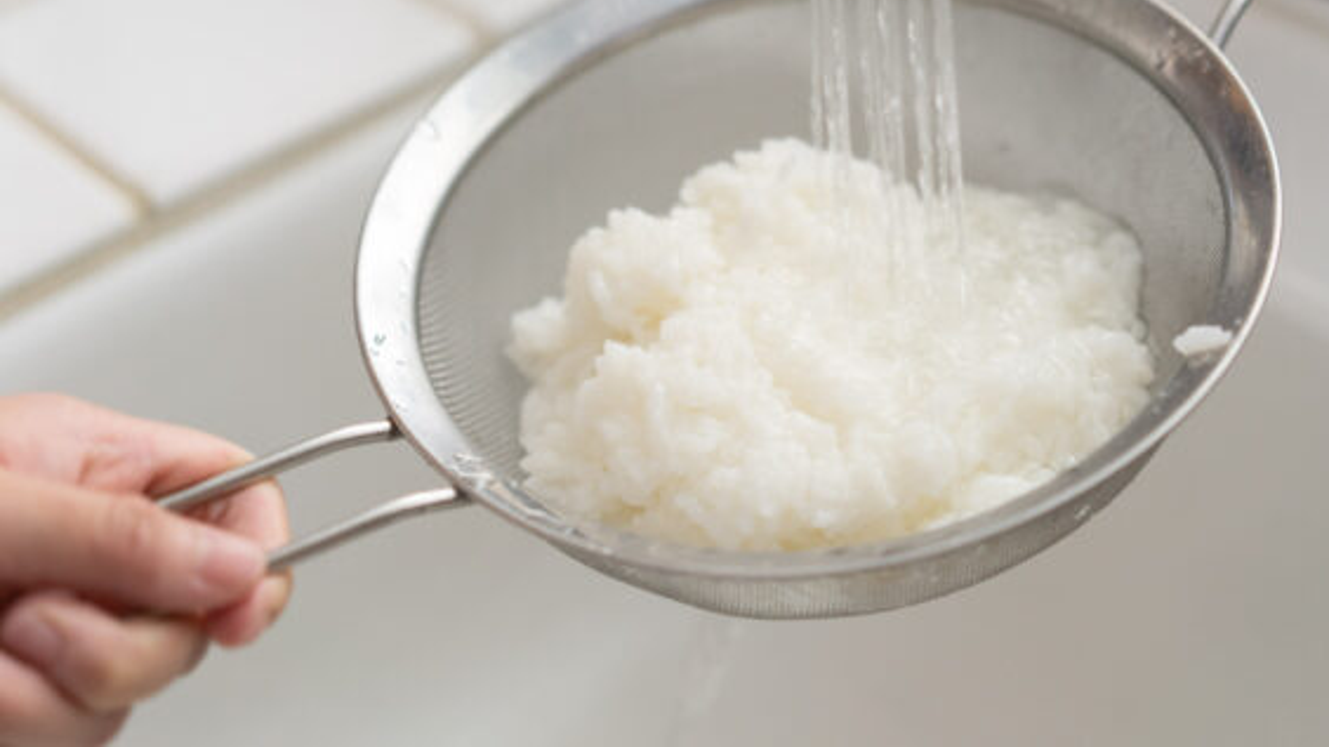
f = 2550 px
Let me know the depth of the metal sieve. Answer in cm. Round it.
54 cm

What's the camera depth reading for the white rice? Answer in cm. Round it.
46 cm

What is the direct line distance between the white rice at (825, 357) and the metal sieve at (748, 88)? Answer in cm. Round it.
10 cm

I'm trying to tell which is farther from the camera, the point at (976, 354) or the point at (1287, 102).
The point at (1287, 102)

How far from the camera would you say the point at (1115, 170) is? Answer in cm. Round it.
51 cm

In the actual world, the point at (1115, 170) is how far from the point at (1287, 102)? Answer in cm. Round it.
9 cm

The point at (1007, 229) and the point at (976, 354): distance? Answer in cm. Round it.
4 cm

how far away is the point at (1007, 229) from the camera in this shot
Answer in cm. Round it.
50 cm

